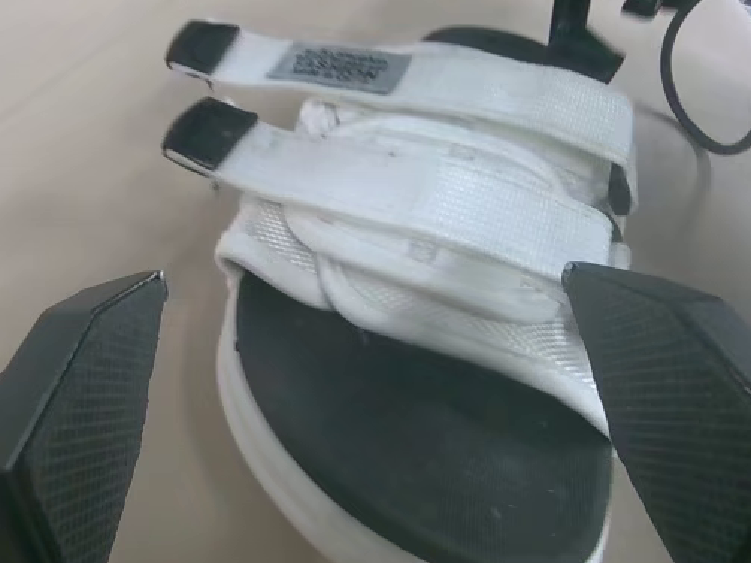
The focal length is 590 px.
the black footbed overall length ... 7.8 centimetres
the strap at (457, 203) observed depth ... 13.6 centimetres
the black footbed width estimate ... 4.1 centimetres
